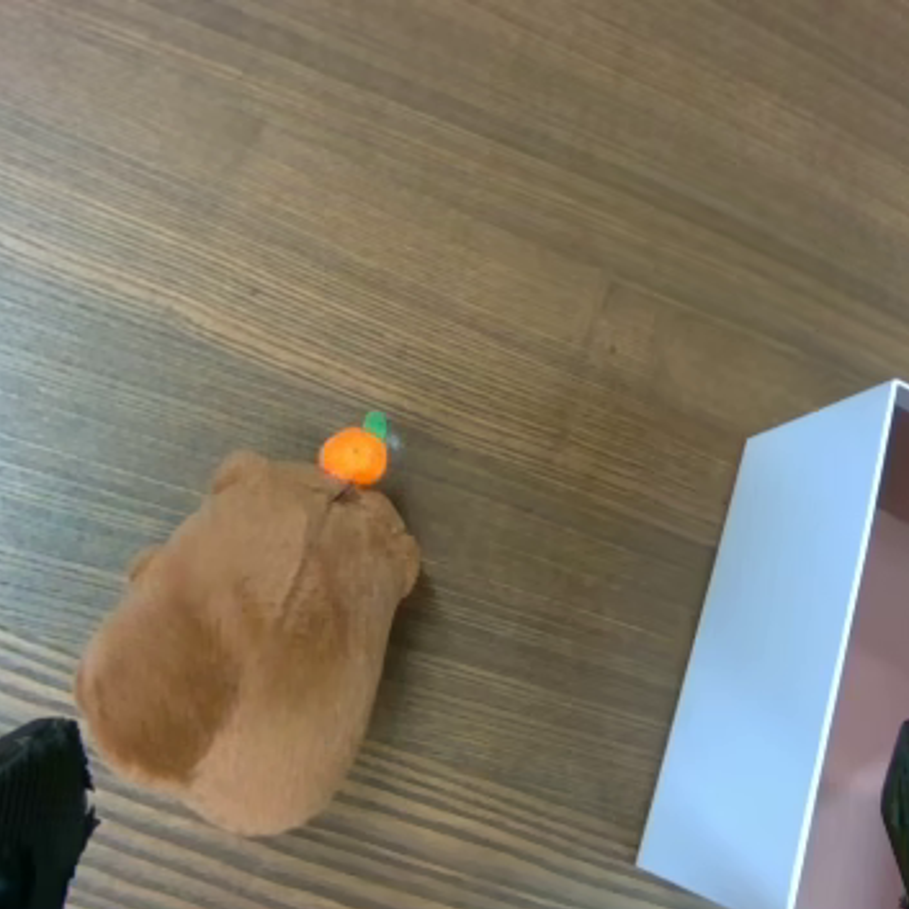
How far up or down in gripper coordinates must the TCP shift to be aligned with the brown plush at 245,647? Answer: For the arm to point straight at the brown plush at 245,647, its up/down shift in the end effector's frame is 6.8cm down.
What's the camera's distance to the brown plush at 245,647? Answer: Measured from the camera, the brown plush at 245,647 is 22.1cm away.
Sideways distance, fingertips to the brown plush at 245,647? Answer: Seen from the wrist camera, the brown plush at 245,647 is offset from the fingertips by 6.4cm left.
